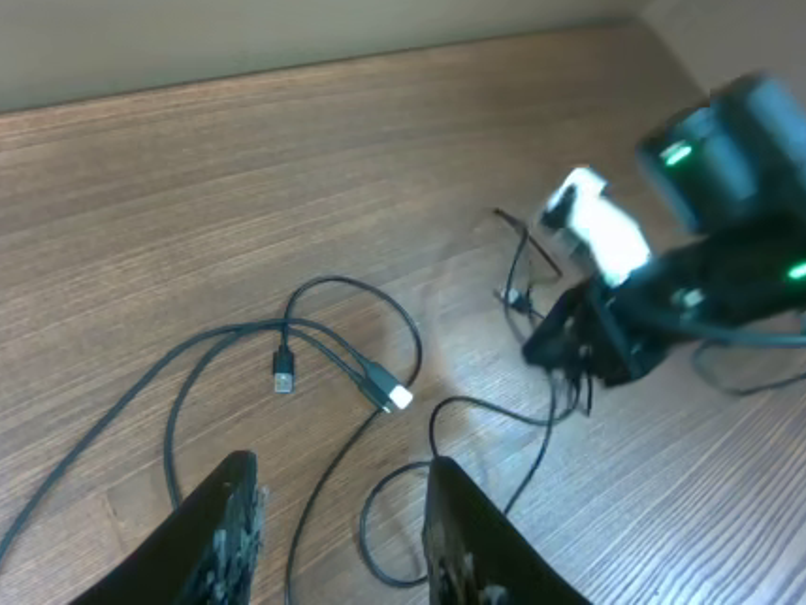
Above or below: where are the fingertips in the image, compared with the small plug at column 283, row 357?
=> below
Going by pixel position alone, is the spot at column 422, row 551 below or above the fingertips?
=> below
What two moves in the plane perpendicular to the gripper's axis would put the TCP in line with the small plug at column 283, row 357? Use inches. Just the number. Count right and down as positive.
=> [-1.9, 7.2]
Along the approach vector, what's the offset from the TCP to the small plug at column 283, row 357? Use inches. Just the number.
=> 11.9
